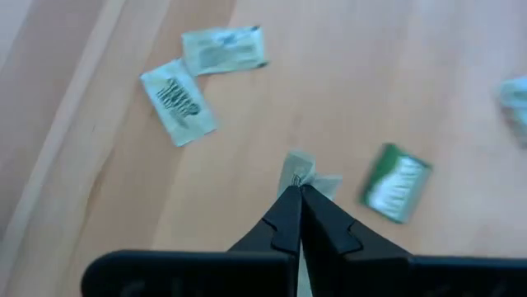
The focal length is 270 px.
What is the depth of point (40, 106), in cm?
18.7
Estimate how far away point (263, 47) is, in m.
0.212
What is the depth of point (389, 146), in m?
0.209
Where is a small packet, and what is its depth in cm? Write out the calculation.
Pixel: (170, 87)
Endpoints: (160, 66), (197, 137)
Size in pixels = √((197 - 160)² + (137 - 66)²) = 80 px
True size ≈ 6.1 cm
Distance from the camera = focal length × true size / size in pixels = 270 × 6.1 / 80 = 20.6 cm
